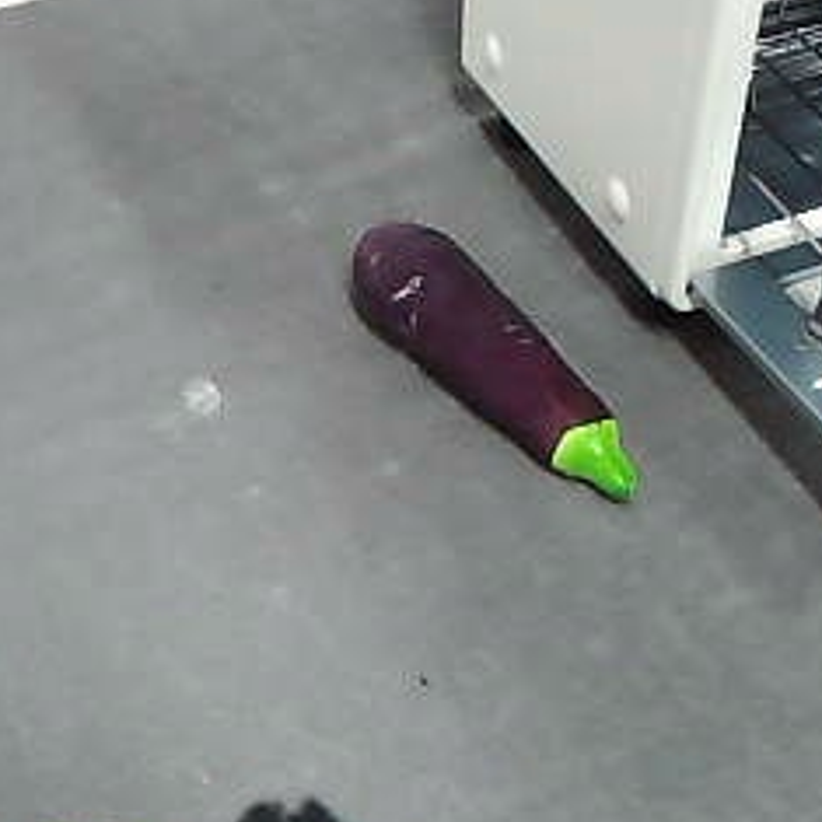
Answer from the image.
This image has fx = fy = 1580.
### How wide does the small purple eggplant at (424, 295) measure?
Somewhere near 3.8 cm.

